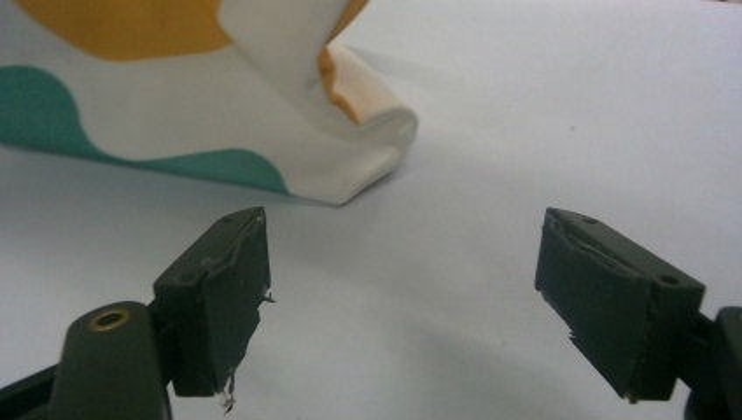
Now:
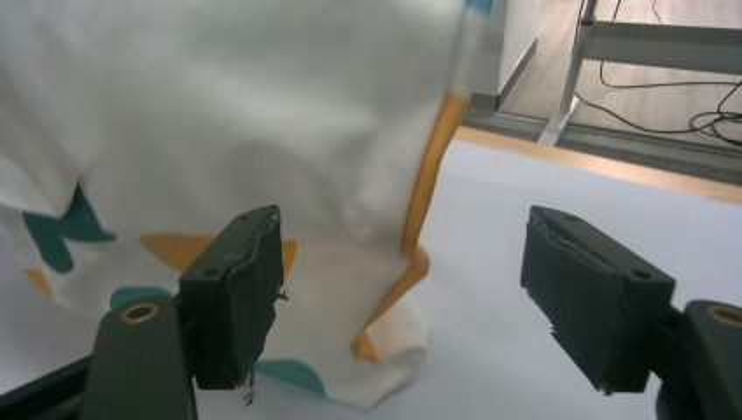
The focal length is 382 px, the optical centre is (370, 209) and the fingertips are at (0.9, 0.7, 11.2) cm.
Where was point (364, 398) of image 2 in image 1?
[338, 187]
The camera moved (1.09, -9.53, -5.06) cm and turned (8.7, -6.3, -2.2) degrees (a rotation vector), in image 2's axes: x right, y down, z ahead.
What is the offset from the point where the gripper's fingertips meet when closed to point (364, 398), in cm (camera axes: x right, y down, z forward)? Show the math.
Same point in image 1: (338, 187)
Lens distortion: small
Without the rotation = (338, 187) rotated by (-8.7, 6.3, 2.2) degrees = (380, 245)
Disparity in y = 245 - 398 = -153 px
Pixels from centre = 245 - 209 = 36 px
Depth = (focal length * move down - pixels from centre * move ahead) / disparity = (382 * (-9.53) - 36 * (-5.06)) / (-153) = (-3640.46 - (-182.16)) / (-153) = -3458.3 / (-153) = 22.6 cm
Right of the camera = (x - centre x) * depth / focal length = (364 - 370) * 22.6 / 382 = -0.4 cm
Down from the camera = (y - centre y) * depth / focal length = (398 - 209) * 22.6 / 382 = 11.2 cm
Offset = (right, down, depth) - fingertips = (-0.4, 11.2, 22.6) - (0.9, 0.7, 11.2) = (-1.3, 10.5, 11.4) cm
Between the fingers? no
